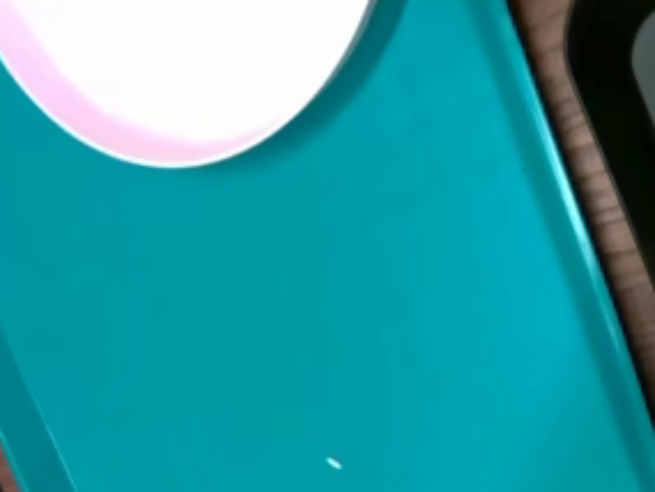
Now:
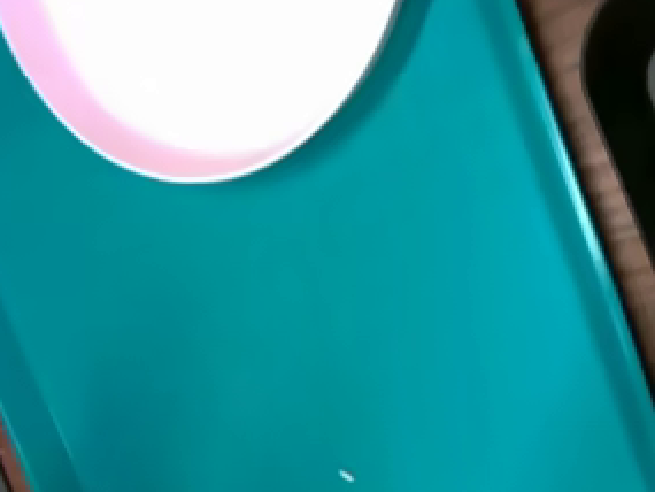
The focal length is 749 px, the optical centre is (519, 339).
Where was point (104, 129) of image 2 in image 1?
[82, 115]
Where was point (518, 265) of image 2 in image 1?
[503, 249]
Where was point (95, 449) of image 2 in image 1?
[81, 440]
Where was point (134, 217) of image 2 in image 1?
[115, 204]
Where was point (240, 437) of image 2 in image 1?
[226, 426]
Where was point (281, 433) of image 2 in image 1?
[268, 421]
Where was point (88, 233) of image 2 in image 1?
[69, 221]
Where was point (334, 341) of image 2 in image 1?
[319, 328]
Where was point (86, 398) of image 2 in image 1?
[70, 389]
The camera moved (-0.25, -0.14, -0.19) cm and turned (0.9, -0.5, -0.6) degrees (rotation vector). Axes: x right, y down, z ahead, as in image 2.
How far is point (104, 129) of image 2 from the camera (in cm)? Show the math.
Match in image 1: (82, 115)
Lens distortion: small
Without the rotation = (82, 115) rotated by (-0.9, 0.5, 0.6) degrees = (95, 124)
Parallax in x = 95 − 104 = -9 px, too small to triangulate
Depth by eye ≈ 28.7 cm
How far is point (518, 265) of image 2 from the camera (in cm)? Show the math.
Match in image 1: (503, 249)
Lens distortion: small
Without the rotation = (503, 249) rotated by (-0.9, 0.5, 0.6) degrees = (510, 261)
Parallax in x = 510 − 518 = -8 px, too small to triangulate
Depth by eye ≈ 26.1 cm
